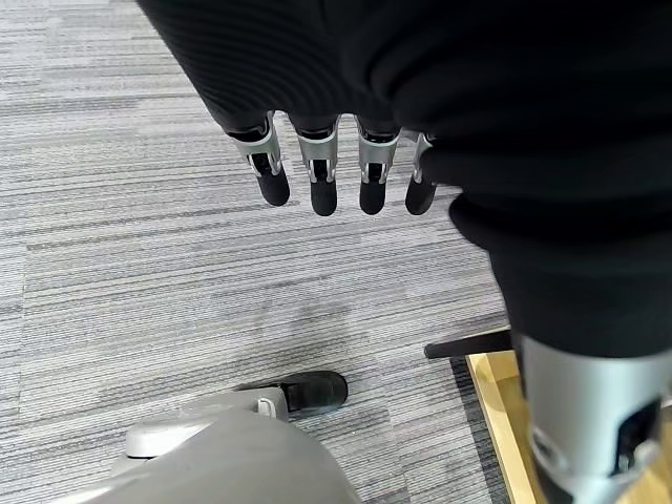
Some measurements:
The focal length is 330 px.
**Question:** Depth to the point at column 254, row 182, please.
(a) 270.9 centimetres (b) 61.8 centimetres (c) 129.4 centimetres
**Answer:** b

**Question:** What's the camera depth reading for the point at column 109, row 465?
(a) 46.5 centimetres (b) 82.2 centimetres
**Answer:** a

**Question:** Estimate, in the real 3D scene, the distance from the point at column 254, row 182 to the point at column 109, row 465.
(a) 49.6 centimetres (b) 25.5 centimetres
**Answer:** a

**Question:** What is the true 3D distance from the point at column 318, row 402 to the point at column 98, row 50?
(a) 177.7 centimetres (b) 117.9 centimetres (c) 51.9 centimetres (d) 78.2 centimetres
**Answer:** d

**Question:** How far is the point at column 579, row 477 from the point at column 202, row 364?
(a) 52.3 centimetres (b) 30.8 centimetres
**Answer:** a

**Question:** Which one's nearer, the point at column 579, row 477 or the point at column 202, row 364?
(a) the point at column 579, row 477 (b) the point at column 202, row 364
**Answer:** a

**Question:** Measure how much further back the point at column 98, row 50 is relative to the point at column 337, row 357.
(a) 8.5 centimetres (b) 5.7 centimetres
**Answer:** a

